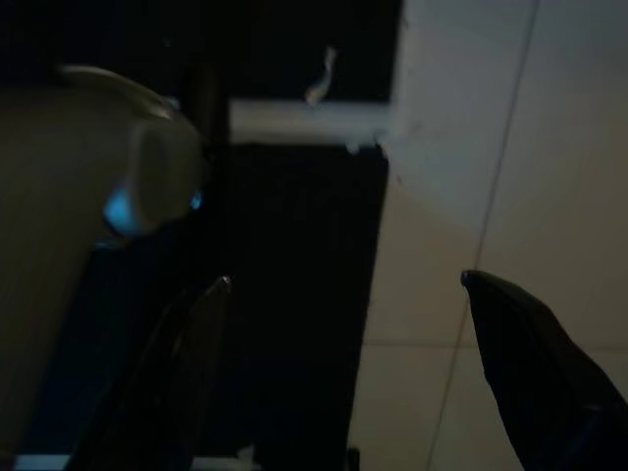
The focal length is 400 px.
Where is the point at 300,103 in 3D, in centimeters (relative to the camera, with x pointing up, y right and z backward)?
(19.2, -2.1, -60.2)

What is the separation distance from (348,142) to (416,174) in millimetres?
123

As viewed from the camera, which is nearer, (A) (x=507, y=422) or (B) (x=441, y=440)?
(A) (x=507, y=422)

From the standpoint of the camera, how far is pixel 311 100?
58.9cm

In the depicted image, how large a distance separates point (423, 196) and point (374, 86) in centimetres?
19.6

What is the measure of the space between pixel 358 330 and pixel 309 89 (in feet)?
1.401

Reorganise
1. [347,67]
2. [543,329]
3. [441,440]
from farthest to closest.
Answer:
[441,440]
[347,67]
[543,329]

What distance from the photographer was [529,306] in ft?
0.278

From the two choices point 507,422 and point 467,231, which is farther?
point 467,231

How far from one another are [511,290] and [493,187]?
63.5cm

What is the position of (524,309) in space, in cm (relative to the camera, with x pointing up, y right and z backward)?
(-1.7, 4.5, -8.4)

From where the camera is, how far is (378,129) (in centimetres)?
62.6

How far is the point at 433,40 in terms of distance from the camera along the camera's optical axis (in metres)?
0.602

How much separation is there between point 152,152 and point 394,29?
465 millimetres

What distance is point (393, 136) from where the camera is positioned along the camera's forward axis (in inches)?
24.66

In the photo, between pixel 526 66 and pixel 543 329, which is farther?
pixel 526 66

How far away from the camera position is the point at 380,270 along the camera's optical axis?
0.692m

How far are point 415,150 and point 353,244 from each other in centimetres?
18.4

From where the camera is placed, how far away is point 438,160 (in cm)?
64.6

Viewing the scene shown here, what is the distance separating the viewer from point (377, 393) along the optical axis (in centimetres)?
79.0

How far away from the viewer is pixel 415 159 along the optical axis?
64.2cm

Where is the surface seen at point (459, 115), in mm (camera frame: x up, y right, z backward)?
(182, 230, -630)

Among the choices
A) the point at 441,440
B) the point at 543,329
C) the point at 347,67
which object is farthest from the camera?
the point at 441,440
